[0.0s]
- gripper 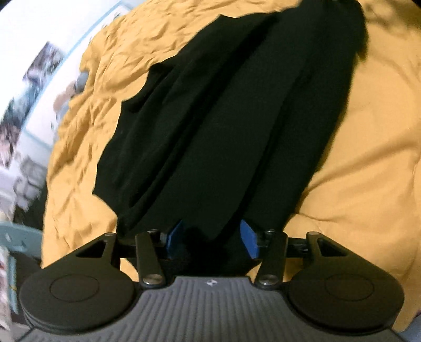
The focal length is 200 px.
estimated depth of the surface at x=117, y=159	324 mm.
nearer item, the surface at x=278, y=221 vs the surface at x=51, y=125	The surface at x=278, y=221.
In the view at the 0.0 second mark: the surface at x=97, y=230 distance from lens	297 mm.
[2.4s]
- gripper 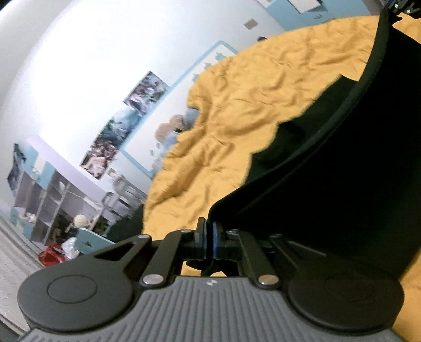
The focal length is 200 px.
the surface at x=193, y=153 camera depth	820 mm.
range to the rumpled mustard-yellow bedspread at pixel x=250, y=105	695 mm.
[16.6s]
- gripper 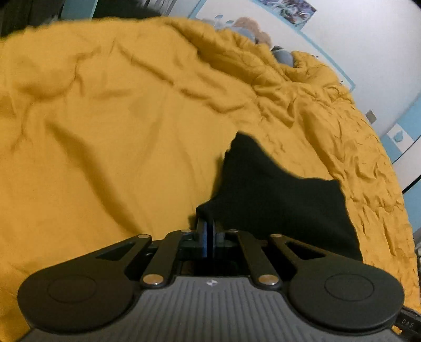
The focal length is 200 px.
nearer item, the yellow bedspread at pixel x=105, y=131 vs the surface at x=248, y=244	The surface at x=248, y=244.
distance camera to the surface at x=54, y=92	155 mm.
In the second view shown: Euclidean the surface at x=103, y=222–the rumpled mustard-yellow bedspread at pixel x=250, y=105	1703 mm.
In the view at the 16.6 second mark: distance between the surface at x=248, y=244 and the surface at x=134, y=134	148 mm.
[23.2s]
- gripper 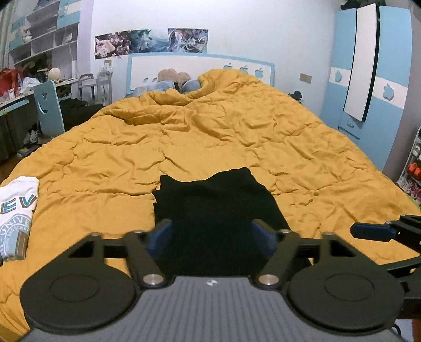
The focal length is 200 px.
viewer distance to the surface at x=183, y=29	1594 mm.
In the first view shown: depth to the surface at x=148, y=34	559 mm.
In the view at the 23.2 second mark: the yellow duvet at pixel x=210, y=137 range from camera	831 mm.
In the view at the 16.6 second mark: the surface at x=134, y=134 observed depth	178 mm.
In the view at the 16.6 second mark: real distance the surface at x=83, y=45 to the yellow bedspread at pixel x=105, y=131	191 mm.
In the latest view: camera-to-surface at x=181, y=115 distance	922 mm.
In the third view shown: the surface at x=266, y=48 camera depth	710 mm.
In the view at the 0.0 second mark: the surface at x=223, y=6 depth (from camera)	411 mm.
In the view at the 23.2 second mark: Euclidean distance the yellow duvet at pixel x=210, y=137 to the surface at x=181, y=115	213 mm.
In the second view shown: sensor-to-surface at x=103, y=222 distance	1674 mm.
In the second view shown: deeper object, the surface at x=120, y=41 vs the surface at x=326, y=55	The surface at x=120, y=41.
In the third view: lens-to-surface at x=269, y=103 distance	483 mm.
